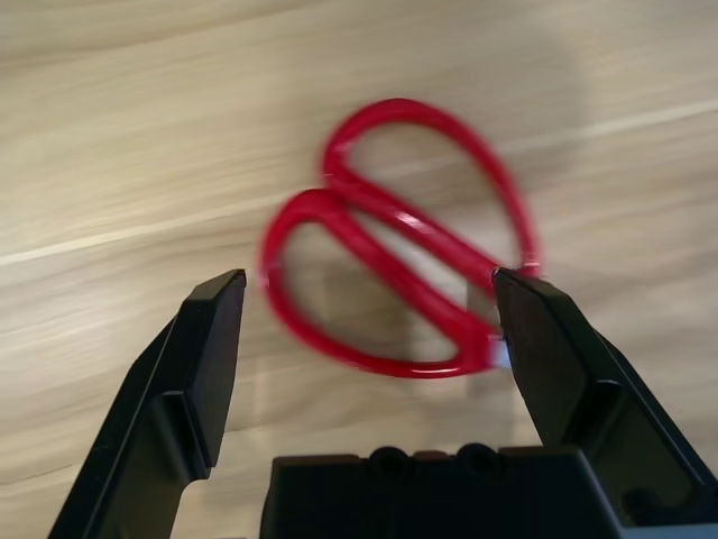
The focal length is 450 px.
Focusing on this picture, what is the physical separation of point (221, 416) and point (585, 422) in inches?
2.96

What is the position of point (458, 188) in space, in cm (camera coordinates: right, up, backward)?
(3.4, 2.9, -15.3)

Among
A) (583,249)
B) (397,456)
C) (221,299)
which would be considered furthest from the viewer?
(583,249)

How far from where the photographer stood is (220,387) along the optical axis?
0.098 m

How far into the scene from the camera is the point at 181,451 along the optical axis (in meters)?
0.083

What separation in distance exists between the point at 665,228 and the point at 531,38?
76 millimetres

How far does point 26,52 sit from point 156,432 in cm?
16.8

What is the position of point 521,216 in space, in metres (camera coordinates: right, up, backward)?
(0.053, 0.018, -0.146)

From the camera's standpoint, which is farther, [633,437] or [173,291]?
[173,291]

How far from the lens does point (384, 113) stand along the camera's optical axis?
148 mm

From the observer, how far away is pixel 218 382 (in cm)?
9.7

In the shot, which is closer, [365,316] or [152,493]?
[152,493]

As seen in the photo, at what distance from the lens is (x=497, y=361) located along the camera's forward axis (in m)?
0.143

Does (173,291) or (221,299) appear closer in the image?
(221,299)

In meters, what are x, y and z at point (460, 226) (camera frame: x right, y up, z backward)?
(0.035, 0.016, -0.152)

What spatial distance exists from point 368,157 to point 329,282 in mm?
46

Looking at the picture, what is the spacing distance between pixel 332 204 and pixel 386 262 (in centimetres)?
2.6

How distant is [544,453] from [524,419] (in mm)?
87

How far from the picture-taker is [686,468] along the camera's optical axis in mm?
64

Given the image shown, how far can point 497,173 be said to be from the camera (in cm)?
14.7

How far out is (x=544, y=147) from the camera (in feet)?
0.485

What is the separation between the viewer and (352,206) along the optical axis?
0.497 feet

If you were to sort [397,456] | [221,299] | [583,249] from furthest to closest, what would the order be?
[583,249] > [221,299] > [397,456]
